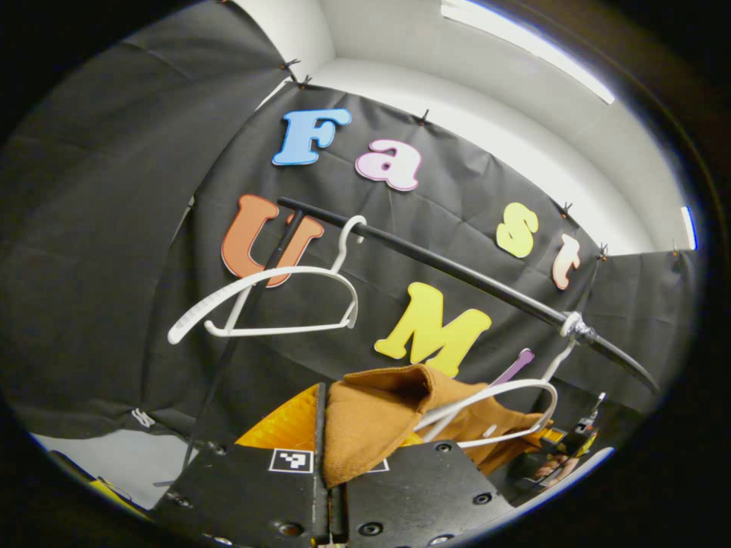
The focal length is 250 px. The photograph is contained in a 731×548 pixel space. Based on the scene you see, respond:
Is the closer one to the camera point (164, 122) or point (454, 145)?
point (164, 122)

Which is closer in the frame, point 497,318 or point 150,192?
point 150,192

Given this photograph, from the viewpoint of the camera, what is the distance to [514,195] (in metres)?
0.80

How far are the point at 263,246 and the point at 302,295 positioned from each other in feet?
0.75

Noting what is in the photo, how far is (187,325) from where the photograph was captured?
134 mm

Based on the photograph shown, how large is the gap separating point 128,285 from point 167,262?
7.55 inches

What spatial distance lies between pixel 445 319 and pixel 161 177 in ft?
3.51

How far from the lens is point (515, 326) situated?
0.77 m

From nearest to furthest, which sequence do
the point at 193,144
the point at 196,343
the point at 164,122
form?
the point at 164,122 → the point at 193,144 → the point at 196,343

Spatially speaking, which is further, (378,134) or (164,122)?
(378,134)

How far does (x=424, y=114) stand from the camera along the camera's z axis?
2.735 feet

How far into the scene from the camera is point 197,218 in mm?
692

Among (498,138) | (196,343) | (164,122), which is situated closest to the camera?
(164,122)

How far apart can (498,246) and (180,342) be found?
1247mm

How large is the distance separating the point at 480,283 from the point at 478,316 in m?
0.59

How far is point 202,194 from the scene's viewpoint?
27.05 inches

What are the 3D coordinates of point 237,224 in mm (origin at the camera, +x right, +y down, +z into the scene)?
(-427, -195, 723)

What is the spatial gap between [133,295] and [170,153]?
0.57 m

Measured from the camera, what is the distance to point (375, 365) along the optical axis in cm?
76.9

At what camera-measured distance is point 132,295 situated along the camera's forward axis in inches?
21.31

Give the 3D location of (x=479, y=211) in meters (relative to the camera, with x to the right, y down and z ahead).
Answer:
(0.421, -0.256, 0.794)

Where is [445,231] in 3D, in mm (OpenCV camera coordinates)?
(273, -161, 787)

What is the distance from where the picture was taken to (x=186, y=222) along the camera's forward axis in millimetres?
686
